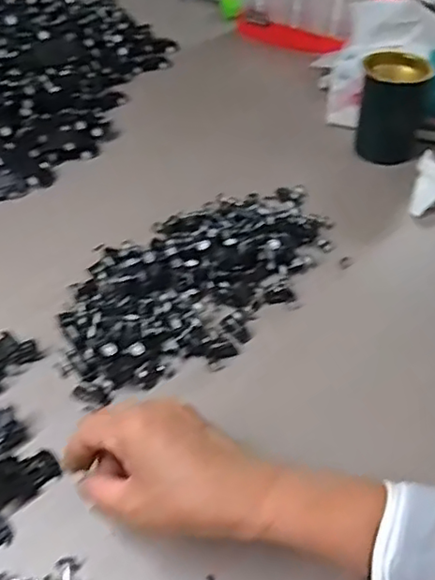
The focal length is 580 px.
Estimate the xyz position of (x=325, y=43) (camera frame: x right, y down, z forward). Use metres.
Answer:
(0.152, -0.341, 0.823)

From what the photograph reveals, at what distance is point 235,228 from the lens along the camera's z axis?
551 mm

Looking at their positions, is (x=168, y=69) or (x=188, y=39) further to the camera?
(x=188, y=39)

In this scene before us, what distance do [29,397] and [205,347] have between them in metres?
0.136

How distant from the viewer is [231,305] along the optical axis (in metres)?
0.505

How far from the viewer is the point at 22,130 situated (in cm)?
66.7

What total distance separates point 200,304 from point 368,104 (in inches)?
12.86

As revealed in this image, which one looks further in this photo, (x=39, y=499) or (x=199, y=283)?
(x=199, y=283)

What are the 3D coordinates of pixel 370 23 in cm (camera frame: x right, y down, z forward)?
(18.0, -30.9, 68.6)

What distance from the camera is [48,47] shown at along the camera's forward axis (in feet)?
2.556

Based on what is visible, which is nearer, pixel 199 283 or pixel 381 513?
pixel 381 513

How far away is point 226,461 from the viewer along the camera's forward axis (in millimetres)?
322

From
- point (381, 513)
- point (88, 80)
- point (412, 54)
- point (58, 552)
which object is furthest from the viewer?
point (88, 80)

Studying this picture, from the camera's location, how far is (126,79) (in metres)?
0.837

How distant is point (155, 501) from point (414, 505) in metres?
0.139

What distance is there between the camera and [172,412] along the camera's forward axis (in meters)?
0.336

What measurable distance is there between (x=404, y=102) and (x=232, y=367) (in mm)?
378

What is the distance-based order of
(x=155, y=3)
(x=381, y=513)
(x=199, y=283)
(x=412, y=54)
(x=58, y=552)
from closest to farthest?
(x=381, y=513) < (x=58, y=552) < (x=199, y=283) < (x=412, y=54) < (x=155, y=3)

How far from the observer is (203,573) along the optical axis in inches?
13.54

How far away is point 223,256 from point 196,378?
117 mm

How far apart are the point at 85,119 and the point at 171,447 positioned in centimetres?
49.1

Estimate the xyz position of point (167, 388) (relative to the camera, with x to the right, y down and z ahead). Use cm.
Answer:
(-3.7, 7.5, 44.6)

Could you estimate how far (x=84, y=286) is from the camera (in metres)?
0.515
